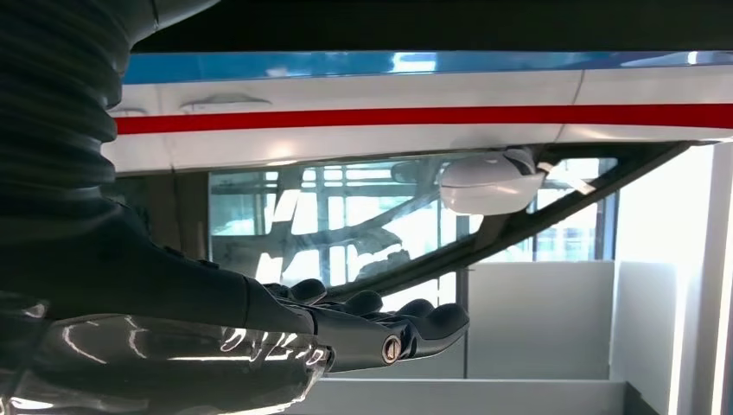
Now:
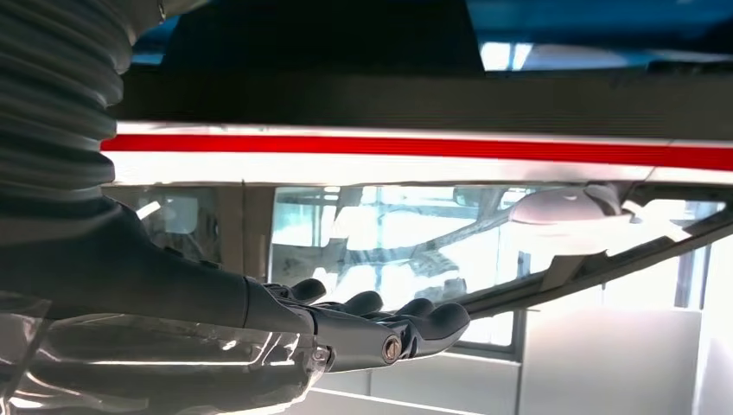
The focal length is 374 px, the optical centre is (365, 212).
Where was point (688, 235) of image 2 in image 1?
[593, 188]
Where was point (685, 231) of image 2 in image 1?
[590, 185]
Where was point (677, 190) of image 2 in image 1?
[580, 149]
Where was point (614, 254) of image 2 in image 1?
[534, 211]
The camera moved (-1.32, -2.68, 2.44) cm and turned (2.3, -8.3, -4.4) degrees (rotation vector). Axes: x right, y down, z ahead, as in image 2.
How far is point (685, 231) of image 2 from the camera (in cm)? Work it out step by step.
Same point in image 1: (590, 185)
Lens distortion: small
With the camera's turn undone = (590, 185) rotated by (-2.3, 8.3, 4.4) degrees = (672, 219)
Parallax in x = 672 - 685 = -13 px
Pixels from centre = 672 - 365 = 307 px
Depth = (focal length * move right - pixels from centre * move ahead) / parallax = (374 * (-1.32) - 307 * 2.44) / (-13) = (-493.68 - 749.08) / (-13) = -1242.76 / (-13) = 95.6 cm
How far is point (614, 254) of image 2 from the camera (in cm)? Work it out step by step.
Same point in image 1: (534, 211)
Lens distortion: small
With the camera's turn undone = (534, 211) rotated by (-2.3, 8.3, 4.4) degrees = (604, 243)
Parallax in y = 243 - 254 = -11 px
Pixels from centre = 243 - 212 = 31 px
Depth = (focal length * move down - pixels from centre * move ahead) / parallax = (374 * (-2.68) - 31 * 2.44) / (-11) = (-1002.32 - 75.64) / (-11) = -1077.96 / (-11) = 98.0 cm
